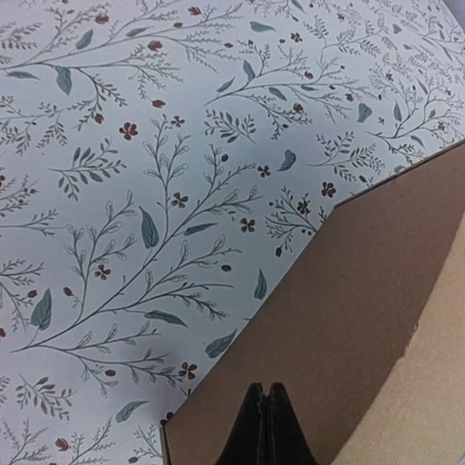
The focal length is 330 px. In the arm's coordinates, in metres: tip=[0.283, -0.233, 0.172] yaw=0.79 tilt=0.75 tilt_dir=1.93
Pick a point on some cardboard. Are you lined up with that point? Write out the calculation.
Cardboard: pixel (386, 328)
Going straight down, the gripper lands at: (189, 340)
Offset right in the image ≈ 0.050 m
Offset up in the image ≈ 0.020 m
Image right, in the arm's axes = (cos(yaw), sin(yaw)) = (cos(0.79), sin(0.79)) = (0.704, 0.710)
Image up, in the arm's axes = (-sin(yaw), cos(yaw)) = (-0.710, 0.704)
Move = offset right × image right + offset up × image up = 0.050 × (0.704, 0.710) + 0.020 × (-0.710, 0.704) = (0.021, 0.050) m
Target = tip + move = (0.283, -0.233) + (0.021, 0.050) = (0.304, -0.183) m
Distance to move = √(0.021² + 0.050²) = 0.054 m
Lined up (within 0.02 m)? 0.054 ≥ 0.02, so no
